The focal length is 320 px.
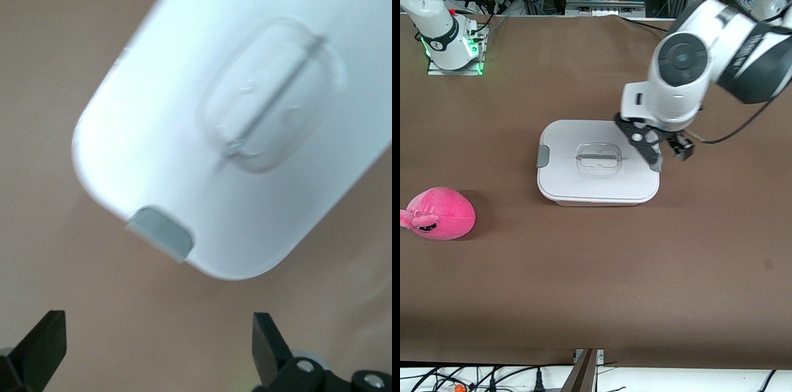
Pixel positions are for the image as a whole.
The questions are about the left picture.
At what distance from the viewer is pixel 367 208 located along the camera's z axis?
0.486 meters

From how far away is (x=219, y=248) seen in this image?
32.2 cm

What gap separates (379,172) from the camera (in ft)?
1.545

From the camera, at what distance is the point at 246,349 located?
1.782 ft

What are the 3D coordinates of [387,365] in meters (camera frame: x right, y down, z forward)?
(0.351, 0.311, 0.590)

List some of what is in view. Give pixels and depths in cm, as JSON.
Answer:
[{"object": "grey clip", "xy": [160, 233], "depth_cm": 29.6}, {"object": "lid", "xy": [163, 139], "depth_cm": 28.5}]

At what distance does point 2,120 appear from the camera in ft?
1.228

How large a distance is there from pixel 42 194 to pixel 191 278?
0.800 ft

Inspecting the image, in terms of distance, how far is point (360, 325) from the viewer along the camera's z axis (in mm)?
553

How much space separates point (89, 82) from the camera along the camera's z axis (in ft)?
1.236

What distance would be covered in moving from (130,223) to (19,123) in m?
0.212

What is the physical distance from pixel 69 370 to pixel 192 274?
259 mm

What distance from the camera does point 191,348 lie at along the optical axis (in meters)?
0.520

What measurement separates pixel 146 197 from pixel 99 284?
22.8 centimetres

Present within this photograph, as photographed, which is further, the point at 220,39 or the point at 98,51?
the point at 98,51

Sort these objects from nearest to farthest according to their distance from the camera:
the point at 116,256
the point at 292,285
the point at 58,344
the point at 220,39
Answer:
the point at 58,344, the point at 220,39, the point at 116,256, the point at 292,285

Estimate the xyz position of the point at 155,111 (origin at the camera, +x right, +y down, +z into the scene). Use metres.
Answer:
(-0.036, -0.074, 0.277)

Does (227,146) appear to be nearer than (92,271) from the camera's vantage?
Yes
